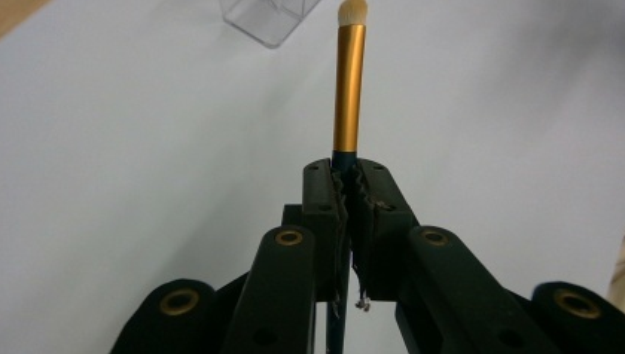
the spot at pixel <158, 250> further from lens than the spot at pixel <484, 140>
no
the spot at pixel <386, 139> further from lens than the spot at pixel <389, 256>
yes
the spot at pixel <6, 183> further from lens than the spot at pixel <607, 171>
no
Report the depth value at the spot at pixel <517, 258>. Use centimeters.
around 23.8 cm
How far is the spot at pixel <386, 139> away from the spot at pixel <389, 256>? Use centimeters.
around 19.6 cm
